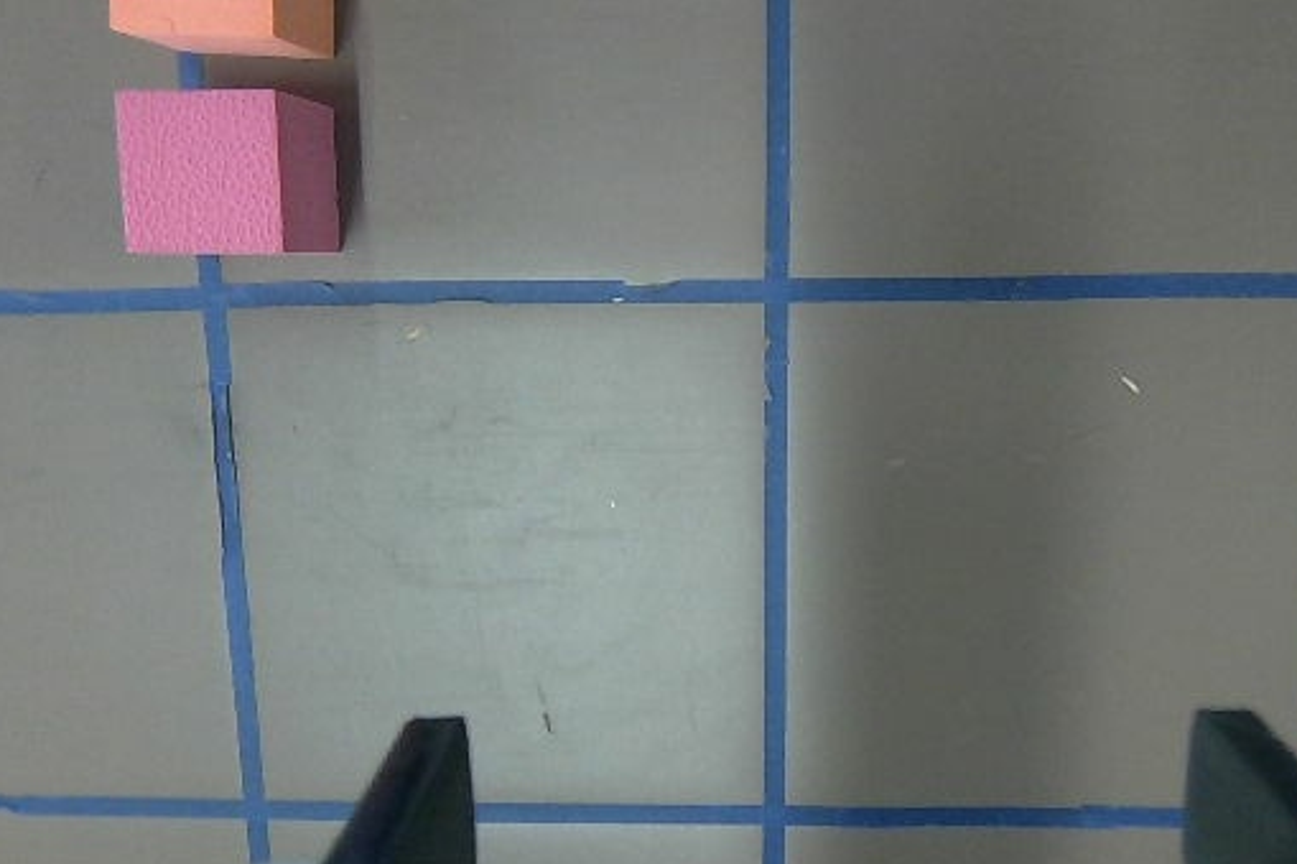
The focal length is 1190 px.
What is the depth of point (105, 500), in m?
0.527
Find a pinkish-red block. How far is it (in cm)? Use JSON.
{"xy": [225, 166], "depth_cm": 43.9}
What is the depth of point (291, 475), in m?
0.522
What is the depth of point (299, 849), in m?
0.556
